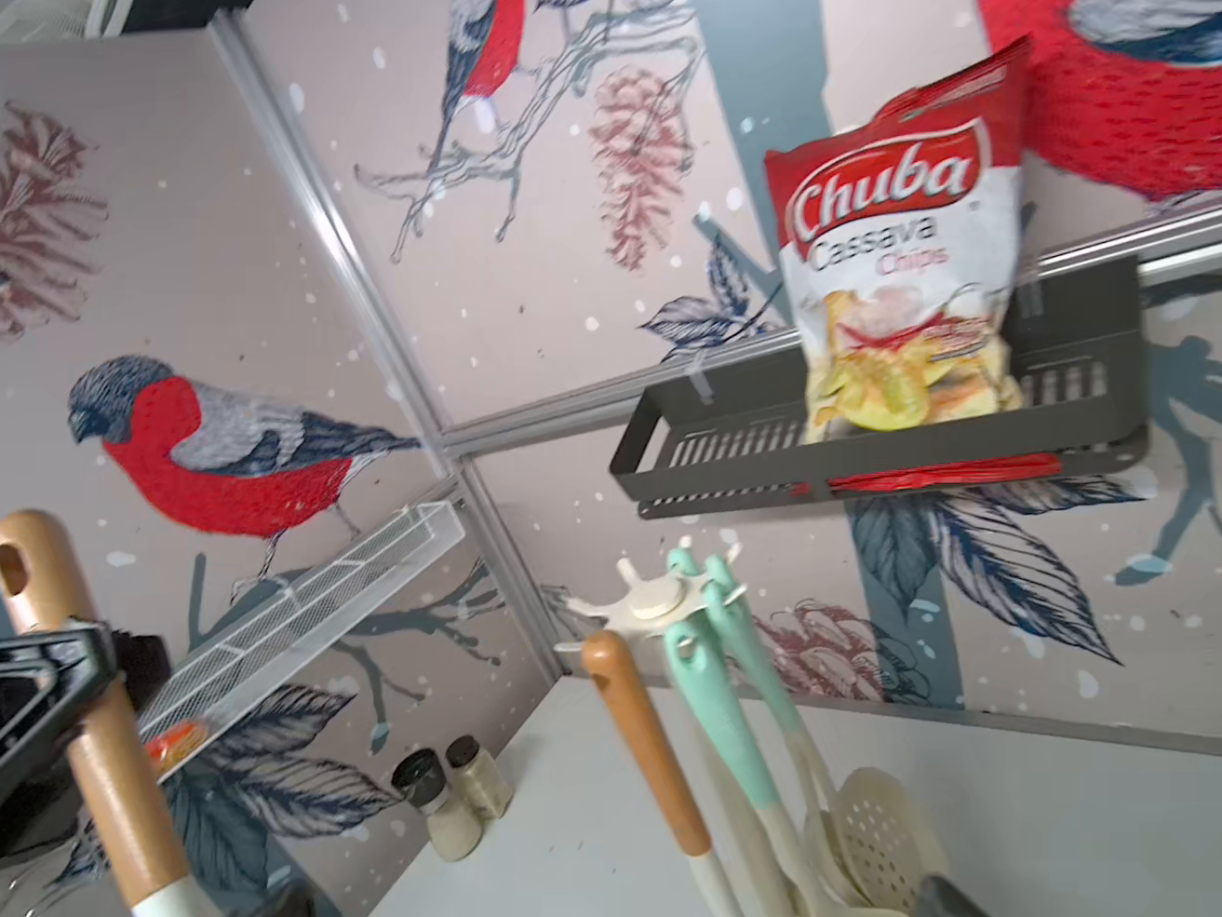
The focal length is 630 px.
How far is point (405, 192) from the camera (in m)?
0.765
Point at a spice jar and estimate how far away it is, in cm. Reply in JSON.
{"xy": [420, 778], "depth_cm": 76.6}
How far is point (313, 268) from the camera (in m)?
0.829
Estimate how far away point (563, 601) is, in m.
1.037
